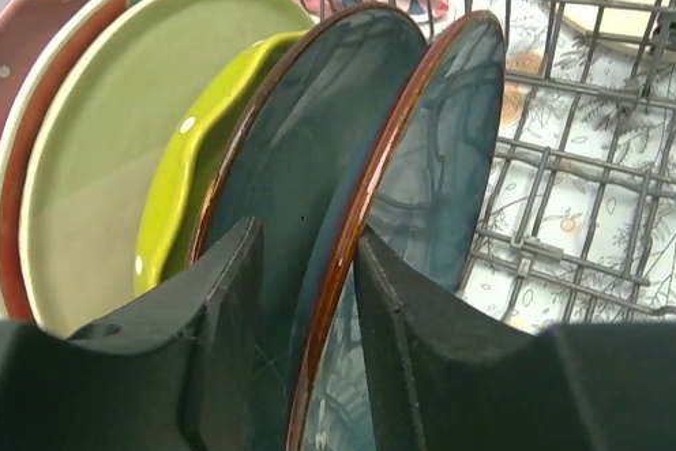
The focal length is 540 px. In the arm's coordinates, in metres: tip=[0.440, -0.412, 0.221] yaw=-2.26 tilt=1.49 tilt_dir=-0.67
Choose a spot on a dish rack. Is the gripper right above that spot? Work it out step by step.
Dish rack: pixel (590, 288)
Where the gripper would land: (382, 388)
Error right in the image ≈ 0.124 m
Error up in the image ≈ 0.046 m
Image right, in the arm's axes = (cos(yaw), sin(yaw)) = (cos(-2.26), sin(-2.26)) = (-0.636, -0.772)
Image up, in the arm's axes = (-sin(yaw), cos(yaw)) = (0.772, -0.636)
Move = error right · image right + error up · image up = 0.124 · (-0.636, -0.772) + 0.046 · (0.772, -0.636) = (-0.043, -0.125) m
New position = tip + move = (0.440, -0.412) + (-0.043, -0.125) = (0.397, -0.537) m
Length of the move = √((-0.043)² + (-0.125)²) = 0.132 m
Lined up (within 0.02 m)? 0.132 ≥ 0.02, so no
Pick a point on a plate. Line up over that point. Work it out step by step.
Plate: pixel (119, 106)
Where the gripper would land: (382, 388)
Error right in the image ≈ -0.076 m
Error up in the image ≈ 0.066 m
Image right, in the arm's axes = (cos(yaw), sin(yaw)) = (cos(-2.26), sin(-2.26)) = (-0.636, -0.772)
Image up, in the arm's axes = (-sin(yaw), cos(yaw)) = (0.772, -0.636)
Move = error right · image right + error up · image up = -0.076 · (-0.636, -0.772) + 0.066 · (0.772, -0.636) = (0.099, 0.017) m
New position = tip + move = (0.440, -0.412) + (0.099, 0.017) = (0.539, -0.395) m
Length of the move = √(0.099² + 0.017²) = 0.100 m
Lined up to begin with (within 0.02 m)? 0.100 ≥ 0.02, so no
